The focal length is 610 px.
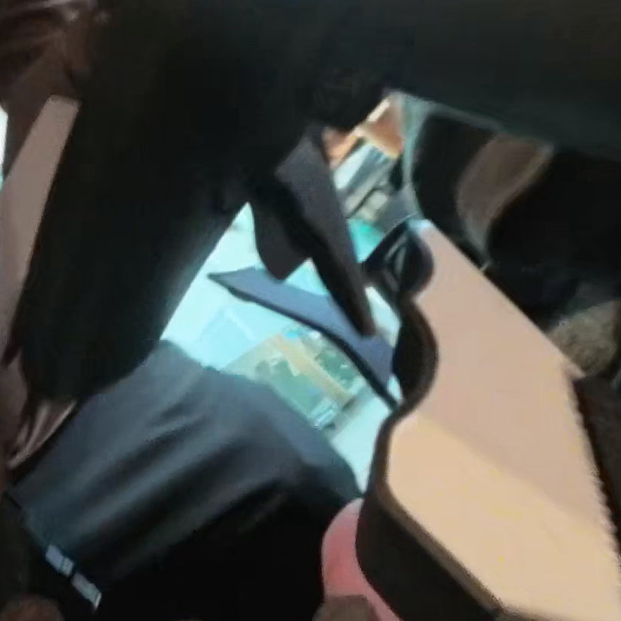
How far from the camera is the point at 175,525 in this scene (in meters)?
0.321

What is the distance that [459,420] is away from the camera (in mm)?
88

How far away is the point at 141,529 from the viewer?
315mm

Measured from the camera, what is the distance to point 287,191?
217 mm

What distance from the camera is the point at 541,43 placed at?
0.127m

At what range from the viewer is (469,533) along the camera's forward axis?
7.4cm

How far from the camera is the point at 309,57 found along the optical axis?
14.2 centimetres
